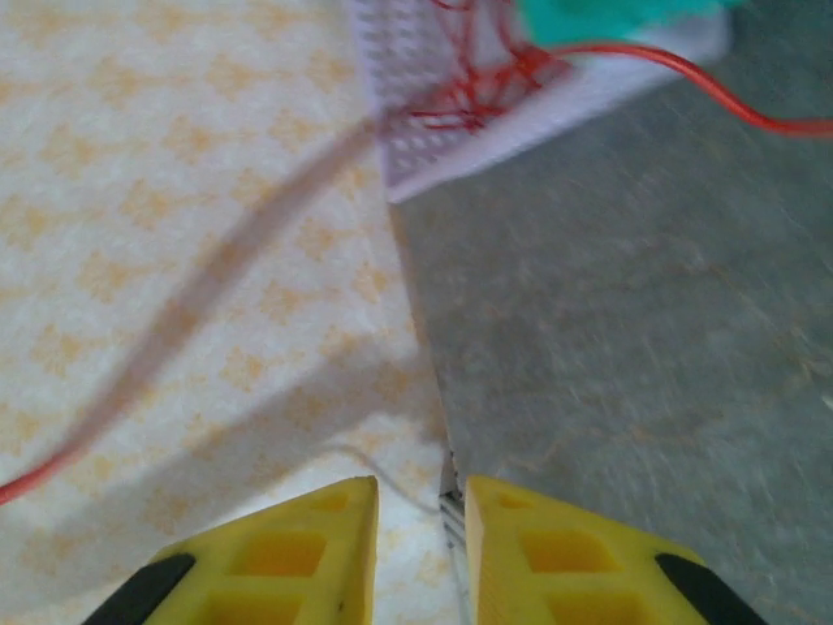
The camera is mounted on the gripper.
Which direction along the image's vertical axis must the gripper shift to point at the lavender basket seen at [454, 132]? up
